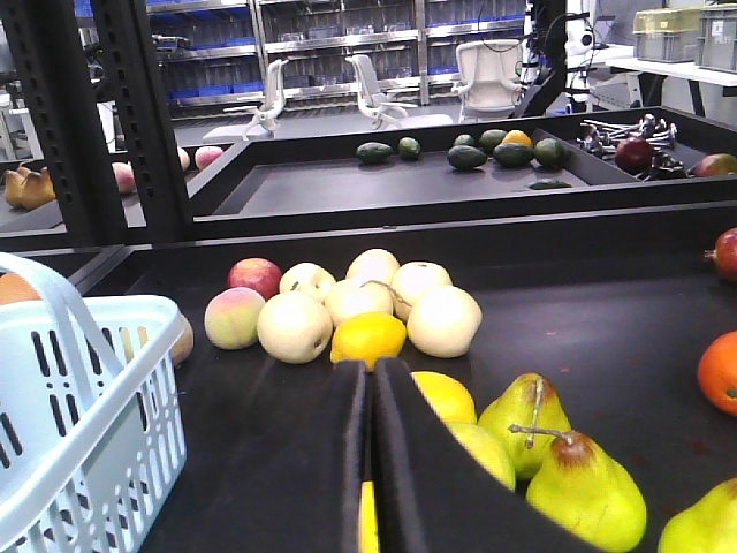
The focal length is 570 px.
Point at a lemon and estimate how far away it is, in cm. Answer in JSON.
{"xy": [372, 334], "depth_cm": 61.4}
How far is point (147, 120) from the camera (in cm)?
84.8
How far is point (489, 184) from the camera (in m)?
1.271
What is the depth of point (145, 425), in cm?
44.5
